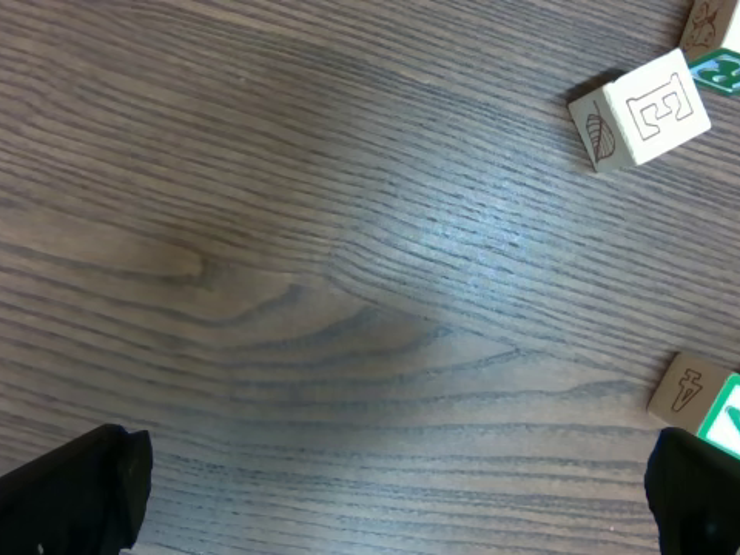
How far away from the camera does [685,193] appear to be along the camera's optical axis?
20.5 centimetres

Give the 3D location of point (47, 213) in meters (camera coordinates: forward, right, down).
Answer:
(0.193, -0.124, -0.025)

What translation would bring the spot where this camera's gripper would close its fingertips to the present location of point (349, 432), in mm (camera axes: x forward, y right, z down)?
(111, -9, 30)

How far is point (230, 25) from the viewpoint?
19.0 centimetres

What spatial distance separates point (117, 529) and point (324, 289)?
123 millimetres

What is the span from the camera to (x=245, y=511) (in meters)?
0.207

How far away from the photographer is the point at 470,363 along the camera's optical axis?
207 millimetres

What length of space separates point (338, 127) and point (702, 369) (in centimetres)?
17.2

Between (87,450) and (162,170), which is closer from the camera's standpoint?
(87,450)

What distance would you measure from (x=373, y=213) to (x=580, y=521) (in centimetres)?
16.1

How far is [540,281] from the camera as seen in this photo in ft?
0.673

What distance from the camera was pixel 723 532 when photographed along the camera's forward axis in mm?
72

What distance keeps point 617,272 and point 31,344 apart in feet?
0.780

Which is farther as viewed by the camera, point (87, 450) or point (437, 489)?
point (437, 489)

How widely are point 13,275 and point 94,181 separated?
48 mm

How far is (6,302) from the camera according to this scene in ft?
0.639

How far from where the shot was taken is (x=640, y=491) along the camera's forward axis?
21.6 cm

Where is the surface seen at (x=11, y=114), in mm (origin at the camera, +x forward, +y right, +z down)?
(189, -135, -61)

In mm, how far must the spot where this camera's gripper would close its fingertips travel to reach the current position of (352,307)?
109

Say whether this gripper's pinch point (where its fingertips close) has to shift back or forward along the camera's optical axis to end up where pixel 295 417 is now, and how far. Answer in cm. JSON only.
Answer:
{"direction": "forward", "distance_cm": 11.0}

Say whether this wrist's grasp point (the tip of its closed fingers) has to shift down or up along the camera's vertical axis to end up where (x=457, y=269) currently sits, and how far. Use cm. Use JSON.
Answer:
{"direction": "up", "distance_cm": 3.7}

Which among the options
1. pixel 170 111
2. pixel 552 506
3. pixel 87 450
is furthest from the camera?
pixel 552 506

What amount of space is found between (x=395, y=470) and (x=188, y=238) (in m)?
0.127

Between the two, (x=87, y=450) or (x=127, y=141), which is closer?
(x=87, y=450)

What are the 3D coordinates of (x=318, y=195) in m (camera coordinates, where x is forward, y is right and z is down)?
(0.197, -0.020, -0.032)

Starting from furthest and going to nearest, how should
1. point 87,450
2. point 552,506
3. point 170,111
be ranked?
point 552,506 > point 170,111 > point 87,450

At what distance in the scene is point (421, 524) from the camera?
21.2 centimetres
